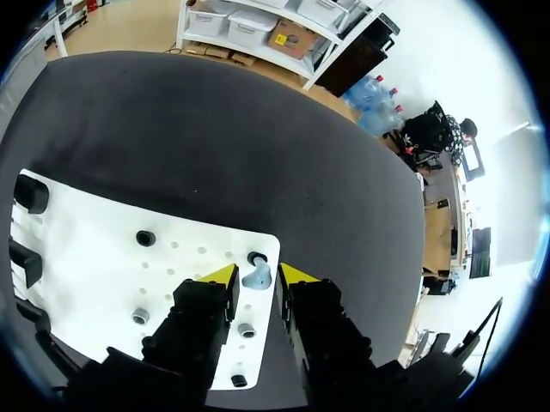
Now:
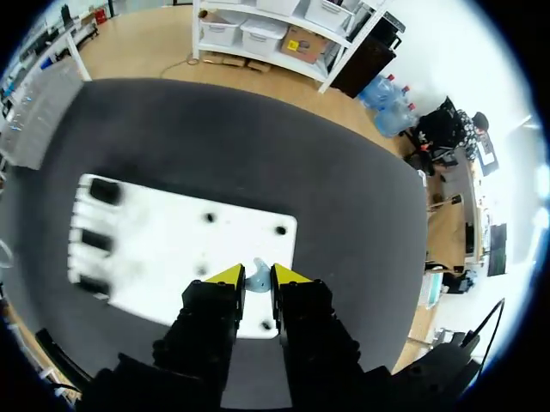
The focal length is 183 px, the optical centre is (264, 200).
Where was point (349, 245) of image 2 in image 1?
[346, 268]
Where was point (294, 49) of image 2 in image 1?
[281, 43]
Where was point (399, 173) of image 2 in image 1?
[400, 176]
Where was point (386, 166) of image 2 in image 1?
[387, 167]
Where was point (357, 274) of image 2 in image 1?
[354, 303]
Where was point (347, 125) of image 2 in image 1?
hidden
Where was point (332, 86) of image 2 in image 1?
[317, 83]
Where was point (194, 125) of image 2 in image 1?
[141, 101]
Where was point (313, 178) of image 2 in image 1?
[302, 177]
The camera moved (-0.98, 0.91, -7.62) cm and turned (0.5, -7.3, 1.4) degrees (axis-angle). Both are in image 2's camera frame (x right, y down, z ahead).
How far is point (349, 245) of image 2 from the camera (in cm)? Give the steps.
Same point in image 1: (346, 268)
Lens distortion: too large to triangulate
Depth by eye ≈ 23.5 cm
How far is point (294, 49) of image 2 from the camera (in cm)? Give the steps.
Same point in image 1: (281, 43)
Lens distortion: too large to triangulate
Depth by eye ≈ 106.7 cm
